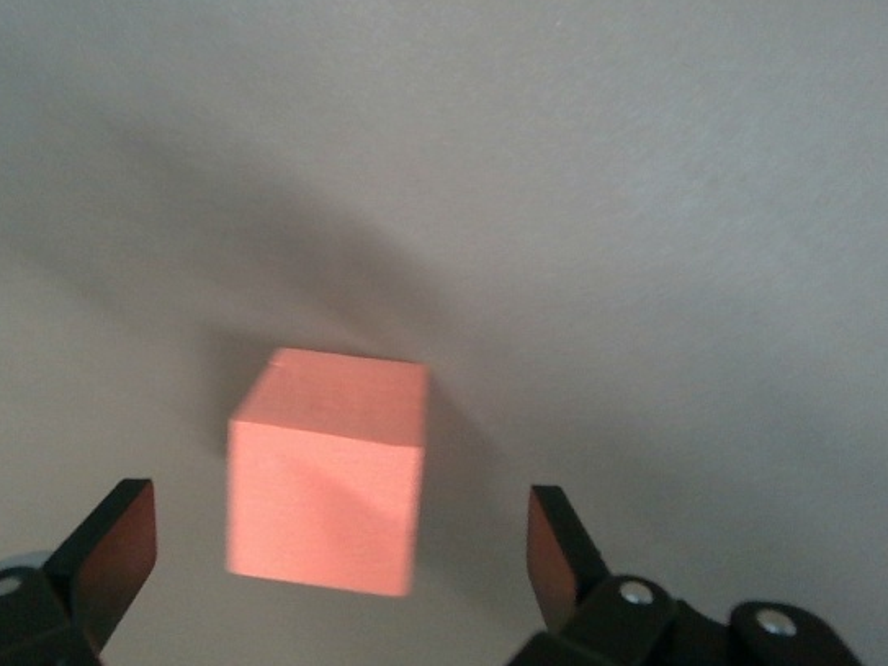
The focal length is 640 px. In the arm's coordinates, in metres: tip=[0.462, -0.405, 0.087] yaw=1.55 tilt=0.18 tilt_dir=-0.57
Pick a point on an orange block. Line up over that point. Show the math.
Orange block: at (329, 429)
Where the gripper would land: (354, 475)
Gap right in the image ≈ -0.007 m
Gap up in the image ≈ 0.012 m
Image right, in the arm's axes = (cos(yaw), sin(yaw)) = (cos(1.55), sin(1.55)) = (0.021, 1.000)
Image up, in the arm's axes = (-sin(yaw), cos(yaw)) = (-1.000, 0.021)
Move = gap right * image right + gap up * image up = -0.007 * (0.021, 1.000) + 0.012 * (-1.000, 0.021) = (-0.012, -0.007) m
Goal = tip + move = (0.462, -0.405) + (-0.012, -0.007) = (0.450, -0.412) m
Length of the move = sqrt((-0.012)^2 + (-0.007)^2) = 0.014 m
Lined up already (within 0.02 m)? 0.014 < 0.02, so yes
